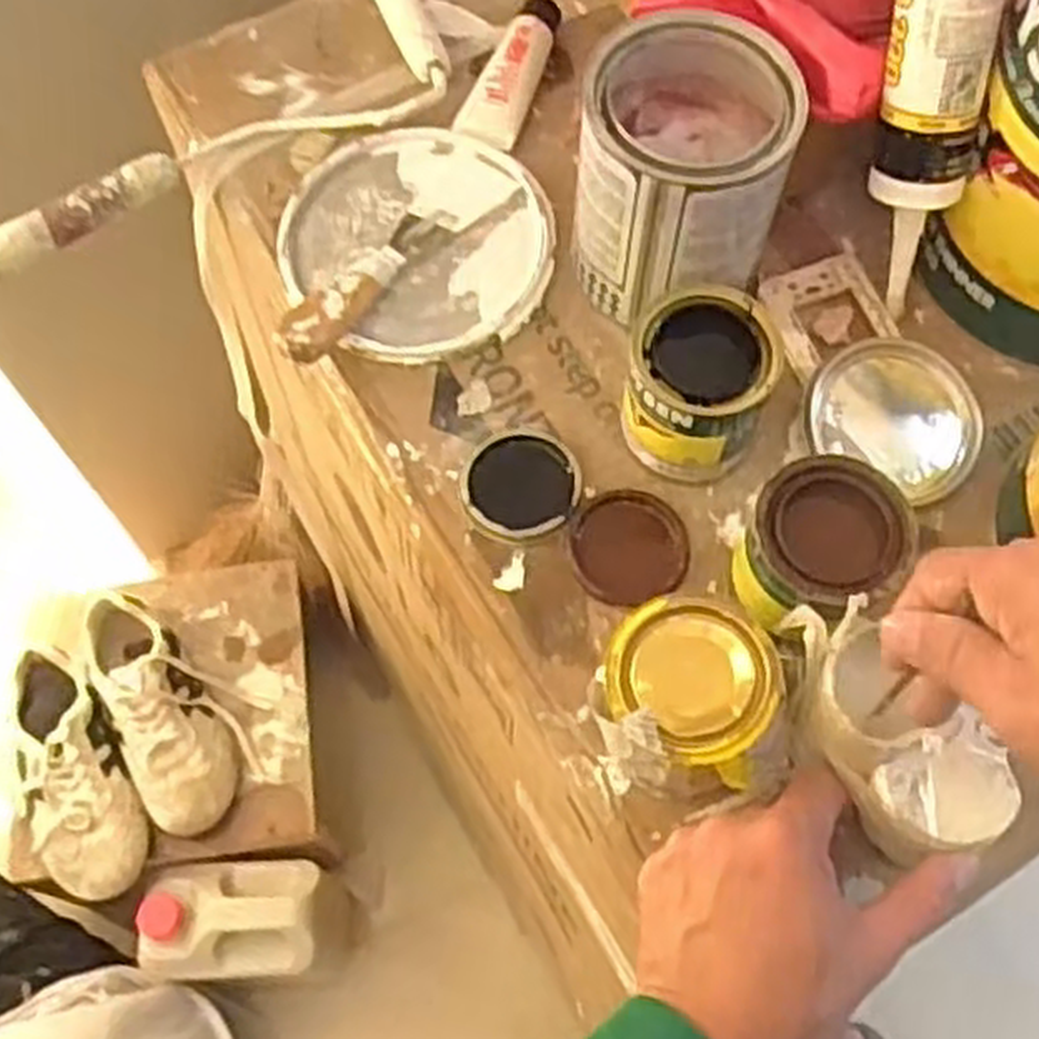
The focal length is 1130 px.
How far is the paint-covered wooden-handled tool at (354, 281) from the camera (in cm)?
61.0
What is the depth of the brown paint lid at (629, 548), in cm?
57.2
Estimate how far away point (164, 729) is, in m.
1.095
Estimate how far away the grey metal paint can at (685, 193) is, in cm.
58.7
